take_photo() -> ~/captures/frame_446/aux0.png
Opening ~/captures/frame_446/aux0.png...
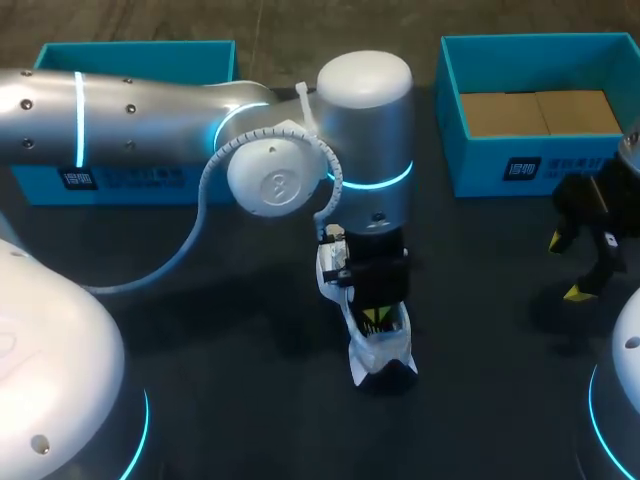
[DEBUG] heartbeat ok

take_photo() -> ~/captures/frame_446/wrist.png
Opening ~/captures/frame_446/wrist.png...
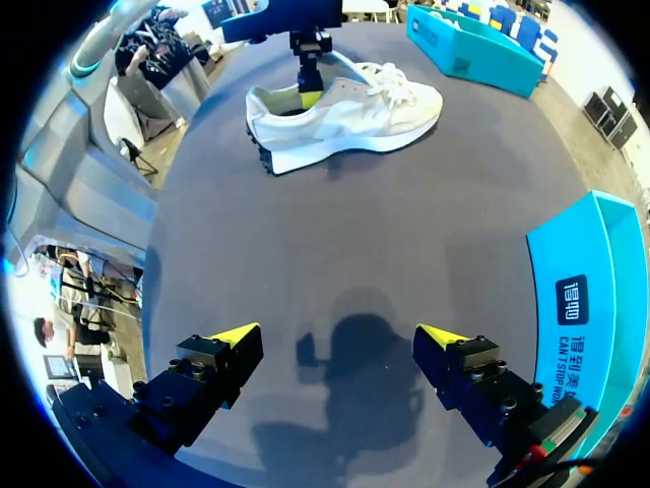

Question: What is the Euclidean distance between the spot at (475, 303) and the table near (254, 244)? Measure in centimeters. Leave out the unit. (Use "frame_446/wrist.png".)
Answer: 28.5

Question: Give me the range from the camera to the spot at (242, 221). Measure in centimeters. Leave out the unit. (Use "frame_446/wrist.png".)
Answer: 27.3

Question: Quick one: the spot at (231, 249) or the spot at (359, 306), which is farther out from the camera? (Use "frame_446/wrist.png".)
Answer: spot at (231, 249)

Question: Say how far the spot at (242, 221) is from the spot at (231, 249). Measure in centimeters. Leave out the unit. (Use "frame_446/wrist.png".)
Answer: 4.2

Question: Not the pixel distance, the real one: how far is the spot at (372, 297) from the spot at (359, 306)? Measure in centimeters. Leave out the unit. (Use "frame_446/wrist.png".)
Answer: 1.8

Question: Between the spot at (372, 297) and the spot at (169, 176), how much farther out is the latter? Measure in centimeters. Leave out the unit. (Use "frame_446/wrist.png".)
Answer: 10.2

